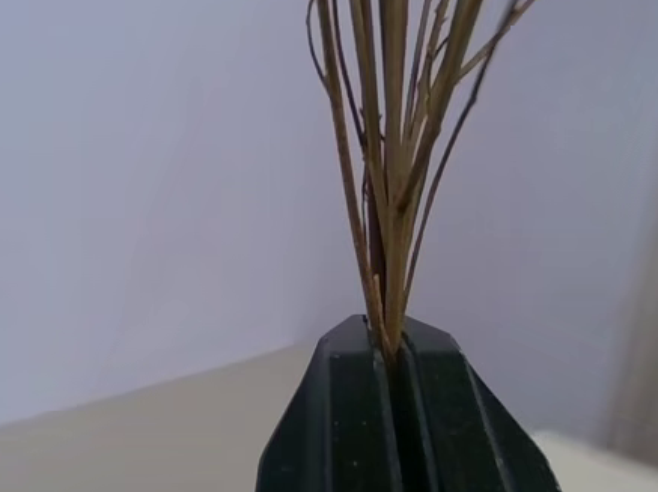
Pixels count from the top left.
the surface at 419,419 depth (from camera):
6.7 centimeters.
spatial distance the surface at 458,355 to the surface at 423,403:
1.0 centimeters.
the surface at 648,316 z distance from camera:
124.3 centimeters.
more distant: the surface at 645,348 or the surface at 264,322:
The surface at 645,348.
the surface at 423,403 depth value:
6.9 centimeters.
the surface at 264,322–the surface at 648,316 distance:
87.3 centimeters.
